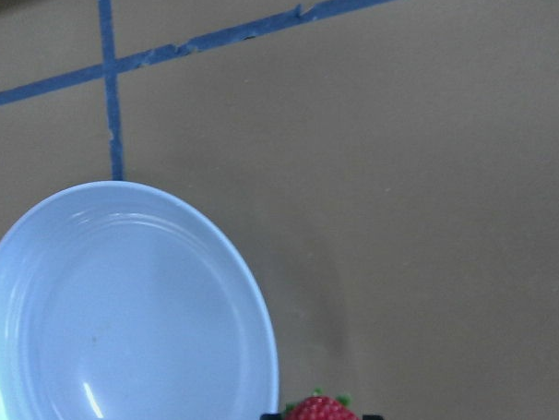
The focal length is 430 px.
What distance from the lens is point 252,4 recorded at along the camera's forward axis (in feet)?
0.830

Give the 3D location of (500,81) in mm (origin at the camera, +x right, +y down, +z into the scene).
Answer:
(109, -63, 208)

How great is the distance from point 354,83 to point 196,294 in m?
0.148

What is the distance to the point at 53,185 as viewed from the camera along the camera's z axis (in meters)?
0.292

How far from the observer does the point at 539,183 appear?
20.0 centimetres

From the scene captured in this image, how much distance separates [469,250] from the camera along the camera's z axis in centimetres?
20.8

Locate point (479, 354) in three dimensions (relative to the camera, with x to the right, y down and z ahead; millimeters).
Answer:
(96, 70, 204)

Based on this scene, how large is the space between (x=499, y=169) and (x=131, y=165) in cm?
21.2

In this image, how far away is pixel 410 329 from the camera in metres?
0.214

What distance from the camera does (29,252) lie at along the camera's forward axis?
272 mm

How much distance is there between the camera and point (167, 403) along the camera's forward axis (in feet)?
0.817

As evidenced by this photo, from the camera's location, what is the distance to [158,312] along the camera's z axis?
0.255 m

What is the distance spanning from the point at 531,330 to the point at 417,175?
0.090m

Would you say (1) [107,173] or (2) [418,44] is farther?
(1) [107,173]

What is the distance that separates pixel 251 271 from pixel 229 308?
0.078 ft

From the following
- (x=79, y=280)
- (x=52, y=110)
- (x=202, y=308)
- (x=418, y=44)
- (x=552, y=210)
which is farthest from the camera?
(x=52, y=110)

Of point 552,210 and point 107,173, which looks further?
point 107,173

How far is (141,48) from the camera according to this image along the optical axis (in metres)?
0.276

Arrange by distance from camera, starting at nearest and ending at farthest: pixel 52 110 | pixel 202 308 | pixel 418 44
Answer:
pixel 418 44 → pixel 202 308 → pixel 52 110

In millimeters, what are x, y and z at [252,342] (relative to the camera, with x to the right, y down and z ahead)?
(-15, 72, 232)

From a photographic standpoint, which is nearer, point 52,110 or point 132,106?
point 132,106

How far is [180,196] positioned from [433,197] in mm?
145

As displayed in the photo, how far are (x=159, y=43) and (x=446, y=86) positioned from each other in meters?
0.176
